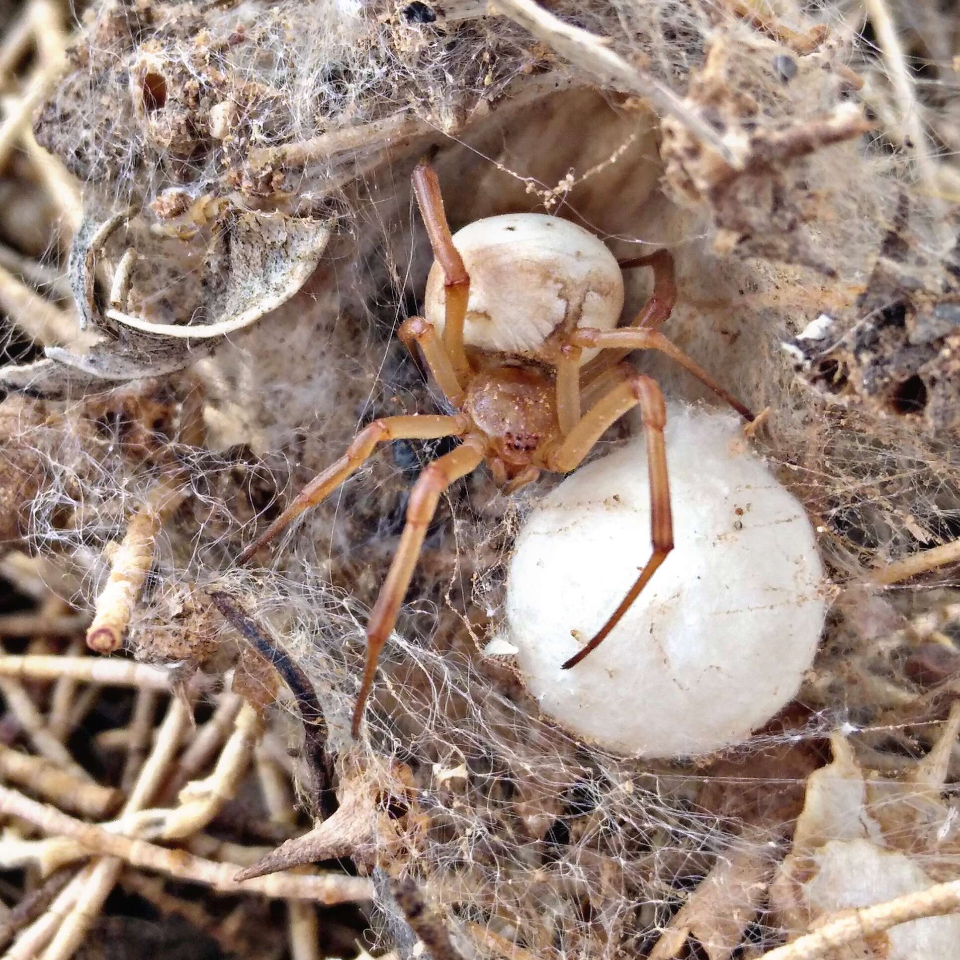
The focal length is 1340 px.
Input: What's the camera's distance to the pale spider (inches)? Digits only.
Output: 2.2
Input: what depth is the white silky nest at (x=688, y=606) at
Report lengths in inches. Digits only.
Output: 1.8
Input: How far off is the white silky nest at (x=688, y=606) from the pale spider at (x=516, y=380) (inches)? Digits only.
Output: 0.5
